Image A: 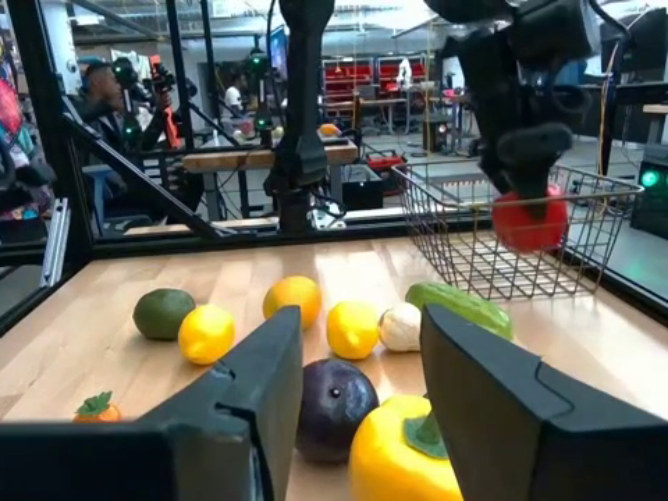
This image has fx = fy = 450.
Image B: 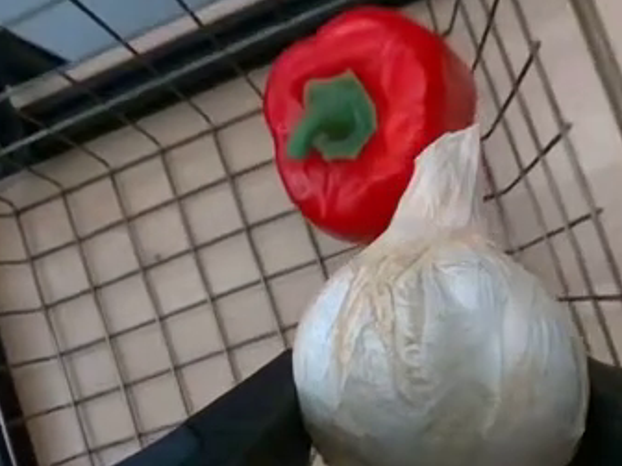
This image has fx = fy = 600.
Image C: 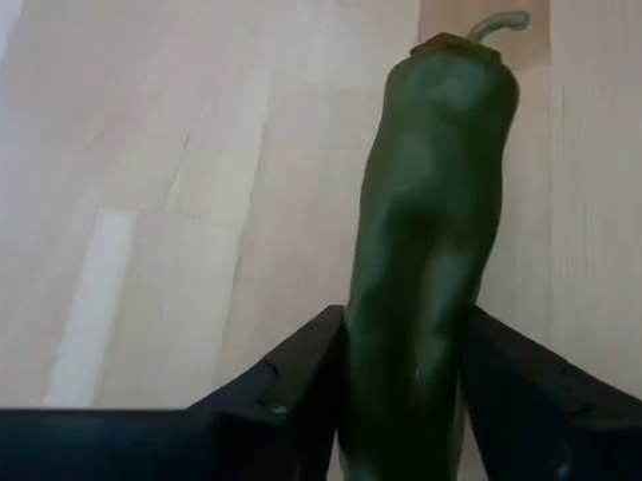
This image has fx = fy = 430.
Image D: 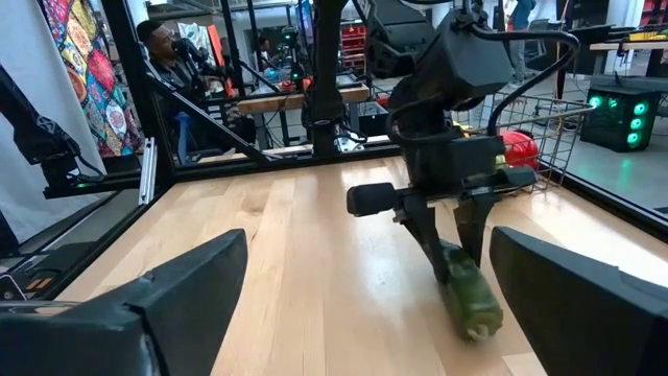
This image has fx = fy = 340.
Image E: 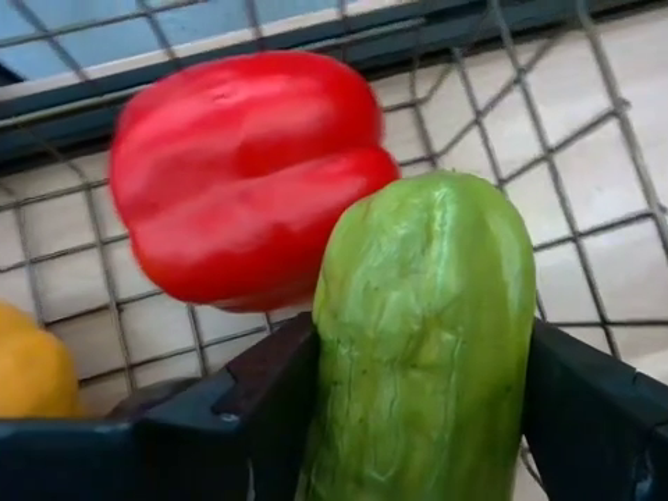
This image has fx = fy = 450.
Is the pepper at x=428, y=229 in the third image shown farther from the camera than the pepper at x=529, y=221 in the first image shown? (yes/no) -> No.
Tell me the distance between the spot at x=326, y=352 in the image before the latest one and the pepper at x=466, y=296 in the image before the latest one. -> 12.9 centimeters.
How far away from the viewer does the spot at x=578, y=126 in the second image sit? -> 25.7 centimeters.
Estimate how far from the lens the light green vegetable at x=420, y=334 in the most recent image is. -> 8.2 centimeters.
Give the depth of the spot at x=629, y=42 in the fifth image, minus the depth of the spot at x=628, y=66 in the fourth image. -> -257.2 centimeters.
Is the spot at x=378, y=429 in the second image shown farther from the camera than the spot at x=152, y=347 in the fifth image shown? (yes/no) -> No.
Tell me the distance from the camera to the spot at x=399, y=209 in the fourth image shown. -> 33.4 centimeters.
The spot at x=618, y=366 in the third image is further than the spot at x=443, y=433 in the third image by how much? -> 2.5 centimeters.
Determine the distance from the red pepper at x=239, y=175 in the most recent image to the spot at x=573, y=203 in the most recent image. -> 15.5 centimeters.
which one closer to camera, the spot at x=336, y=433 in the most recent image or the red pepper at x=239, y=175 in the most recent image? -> The spot at x=336, y=433 in the most recent image.
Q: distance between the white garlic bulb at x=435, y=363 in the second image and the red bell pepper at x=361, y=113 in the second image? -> 14.0 centimeters.
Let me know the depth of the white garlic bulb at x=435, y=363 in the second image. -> 8.6 centimeters.
